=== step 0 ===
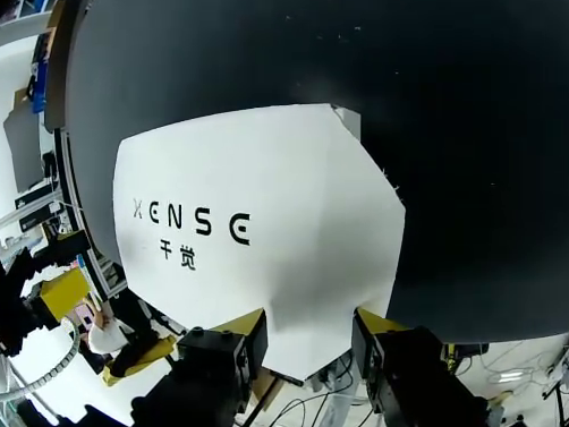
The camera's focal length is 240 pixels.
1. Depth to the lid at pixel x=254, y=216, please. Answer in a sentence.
The lid at pixel x=254, y=216 appears at a camera distance of 11.2 centimetres.
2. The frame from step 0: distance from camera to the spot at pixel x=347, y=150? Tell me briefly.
The spot at pixel x=347, y=150 sits 9.2 centimetres from the camera.
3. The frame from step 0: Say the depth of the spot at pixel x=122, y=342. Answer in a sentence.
From the look of it, the spot at pixel x=122, y=342 is 167.6 centimetres from the camera.
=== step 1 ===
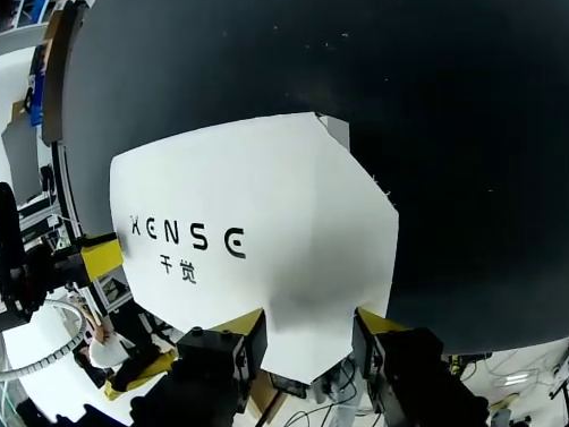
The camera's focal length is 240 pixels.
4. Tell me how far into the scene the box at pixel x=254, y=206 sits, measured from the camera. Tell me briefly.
The depth of the box at pixel x=254, y=206 is 11.2 centimetres.
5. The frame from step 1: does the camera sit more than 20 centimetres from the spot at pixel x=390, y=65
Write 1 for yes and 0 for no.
0
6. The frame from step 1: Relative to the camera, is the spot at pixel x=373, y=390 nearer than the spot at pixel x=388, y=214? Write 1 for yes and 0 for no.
1
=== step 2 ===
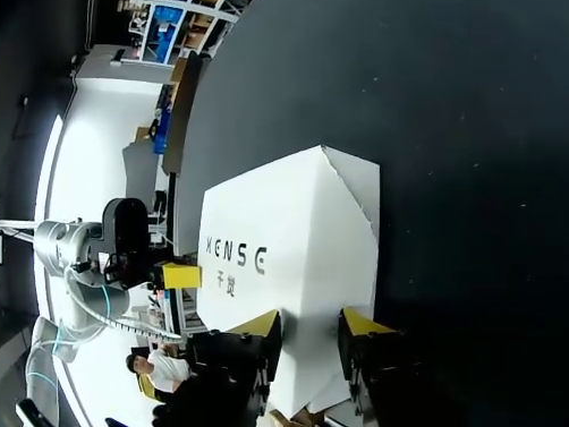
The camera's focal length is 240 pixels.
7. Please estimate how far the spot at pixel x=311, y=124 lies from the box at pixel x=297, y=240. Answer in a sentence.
Taking depth into account, the spot at pixel x=311, y=124 and the box at pixel x=297, y=240 are 10.8 centimetres apart.
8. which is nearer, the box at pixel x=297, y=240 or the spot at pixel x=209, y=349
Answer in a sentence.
The nearer to the camera, of the box at pixel x=297, y=240 and the spot at pixel x=209, y=349, is the spot at pixel x=209, y=349.
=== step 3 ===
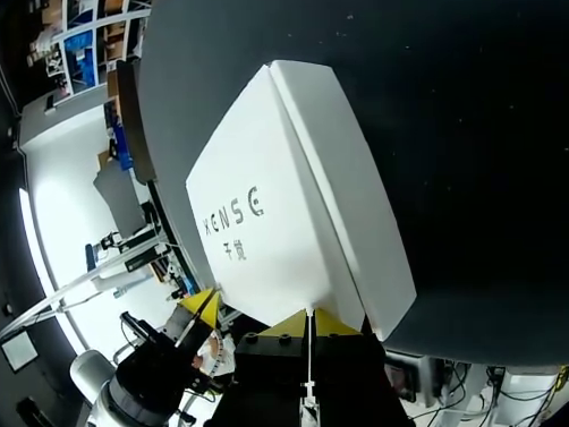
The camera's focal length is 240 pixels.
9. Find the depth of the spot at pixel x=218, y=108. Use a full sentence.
The camera's distance to the spot at pixel x=218, y=108 comes out to 21.9 centimetres.
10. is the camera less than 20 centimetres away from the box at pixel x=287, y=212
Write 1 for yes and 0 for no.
1
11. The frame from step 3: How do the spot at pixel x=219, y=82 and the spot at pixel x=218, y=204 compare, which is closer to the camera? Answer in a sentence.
Looking at the spot at pixel x=219, y=82 and the spot at pixel x=218, y=204, the camera sits closer to the spot at pixel x=218, y=204.
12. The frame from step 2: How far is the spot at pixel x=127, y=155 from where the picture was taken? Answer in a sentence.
From the look of it, the spot at pixel x=127, y=155 is 265.8 centimetres from the camera.
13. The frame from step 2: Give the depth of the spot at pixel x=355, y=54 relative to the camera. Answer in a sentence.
The scene depth at the spot at pixel x=355, y=54 is 13.9 centimetres.
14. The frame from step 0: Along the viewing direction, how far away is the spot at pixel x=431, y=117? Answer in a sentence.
The z-distance from the camera to the spot at pixel x=431, y=117 is 9.9 centimetres.
